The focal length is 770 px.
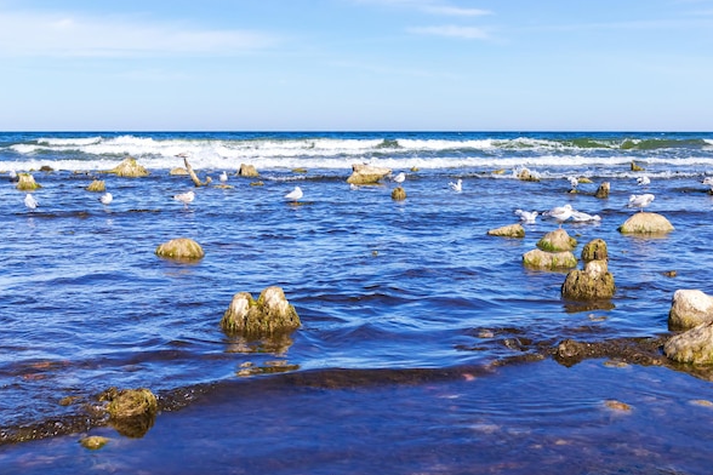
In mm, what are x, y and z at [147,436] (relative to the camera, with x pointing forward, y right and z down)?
(5866, -1592, 1518)

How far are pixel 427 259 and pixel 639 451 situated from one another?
26.6ft

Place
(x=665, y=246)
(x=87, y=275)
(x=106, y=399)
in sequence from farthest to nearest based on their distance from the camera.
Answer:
(x=665, y=246), (x=87, y=275), (x=106, y=399)

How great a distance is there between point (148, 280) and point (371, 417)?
632cm

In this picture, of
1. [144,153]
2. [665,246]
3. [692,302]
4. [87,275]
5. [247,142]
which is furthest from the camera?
[247,142]

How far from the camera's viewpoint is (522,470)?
5324 millimetres

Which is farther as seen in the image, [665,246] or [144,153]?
[144,153]

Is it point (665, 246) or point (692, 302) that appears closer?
point (692, 302)

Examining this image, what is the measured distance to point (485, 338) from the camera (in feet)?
27.9

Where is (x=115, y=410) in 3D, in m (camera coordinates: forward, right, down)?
(6.21, -1.94, 1.39)

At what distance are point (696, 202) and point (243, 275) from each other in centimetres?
1653

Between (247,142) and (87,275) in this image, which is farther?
(247,142)

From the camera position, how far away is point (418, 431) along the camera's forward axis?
595cm

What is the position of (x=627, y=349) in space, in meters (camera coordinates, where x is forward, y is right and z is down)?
(8.07, 2.84, 1.18)

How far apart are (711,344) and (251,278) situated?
668cm

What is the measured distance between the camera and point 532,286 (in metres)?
11.3

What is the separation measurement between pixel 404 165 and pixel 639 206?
946 inches

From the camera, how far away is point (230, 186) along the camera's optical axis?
93.7ft

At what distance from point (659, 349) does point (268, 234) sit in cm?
1007

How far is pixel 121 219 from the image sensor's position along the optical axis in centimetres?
1904

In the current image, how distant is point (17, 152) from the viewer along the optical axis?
171 feet

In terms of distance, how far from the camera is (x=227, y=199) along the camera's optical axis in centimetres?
2424

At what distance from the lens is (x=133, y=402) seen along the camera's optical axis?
20.6 feet
